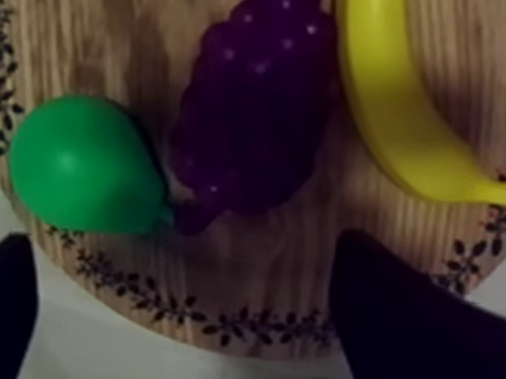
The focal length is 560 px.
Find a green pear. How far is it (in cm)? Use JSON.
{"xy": [81, 164], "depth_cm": 25.3}
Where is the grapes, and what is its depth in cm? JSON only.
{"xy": [256, 104], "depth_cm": 22.8}
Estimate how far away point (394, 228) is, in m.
0.263
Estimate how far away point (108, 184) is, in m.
0.257
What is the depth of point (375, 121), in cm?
22.5
